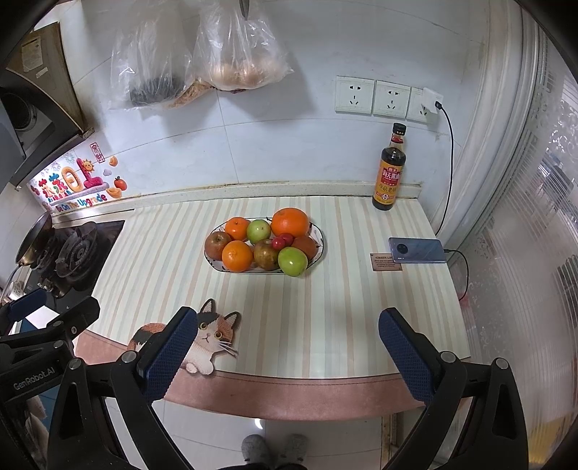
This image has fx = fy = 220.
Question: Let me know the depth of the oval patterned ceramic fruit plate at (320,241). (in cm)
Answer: Estimated at 50.6 centimeters.

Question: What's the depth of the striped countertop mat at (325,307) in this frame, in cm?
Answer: Its depth is about 43.4 centimeters.

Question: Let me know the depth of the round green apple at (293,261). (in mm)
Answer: 421 millimeters, roughly.

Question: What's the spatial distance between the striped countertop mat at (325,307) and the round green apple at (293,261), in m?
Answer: I get 0.117 meters.

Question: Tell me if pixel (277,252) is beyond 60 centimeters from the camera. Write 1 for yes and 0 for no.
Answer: 0

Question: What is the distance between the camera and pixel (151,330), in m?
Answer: Pixel (151,330) sits about 0.415 meters away.

